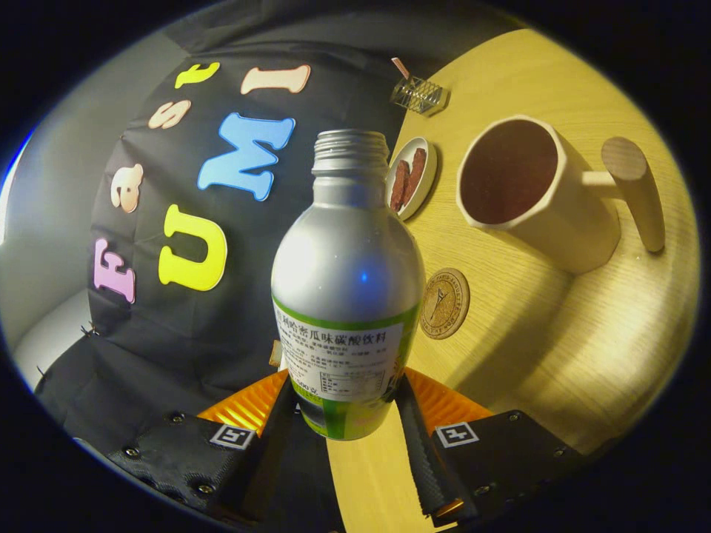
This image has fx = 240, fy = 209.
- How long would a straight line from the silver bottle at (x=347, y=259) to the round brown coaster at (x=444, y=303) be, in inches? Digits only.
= 9.8
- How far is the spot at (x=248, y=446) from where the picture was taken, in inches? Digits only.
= 2.1
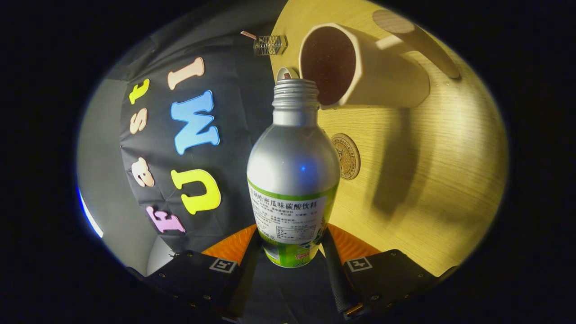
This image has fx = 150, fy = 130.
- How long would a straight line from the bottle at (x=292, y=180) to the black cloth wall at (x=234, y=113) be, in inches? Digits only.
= 29.0
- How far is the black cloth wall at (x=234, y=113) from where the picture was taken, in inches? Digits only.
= 26.1
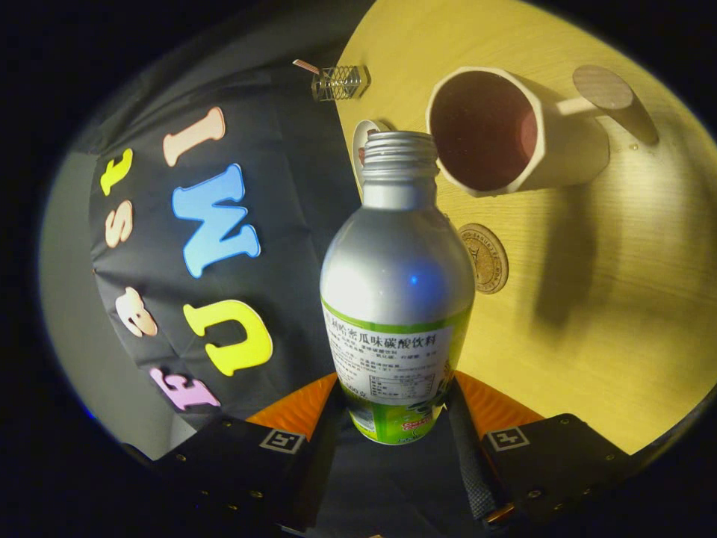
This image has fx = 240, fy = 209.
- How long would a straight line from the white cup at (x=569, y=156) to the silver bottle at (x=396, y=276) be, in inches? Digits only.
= 4.4
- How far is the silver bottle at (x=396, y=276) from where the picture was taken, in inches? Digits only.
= 2.8
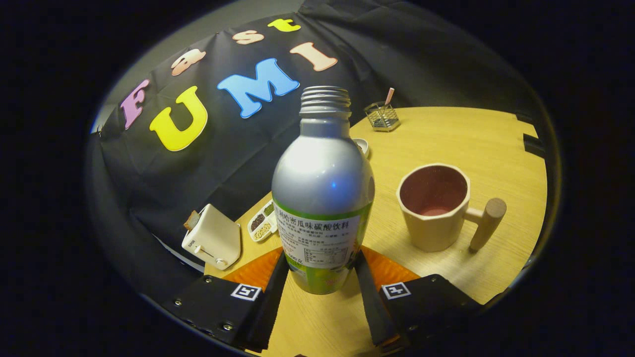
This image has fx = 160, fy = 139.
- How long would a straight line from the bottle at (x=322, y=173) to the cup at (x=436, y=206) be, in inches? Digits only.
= 7.9
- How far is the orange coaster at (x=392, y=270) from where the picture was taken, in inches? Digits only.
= 3.6
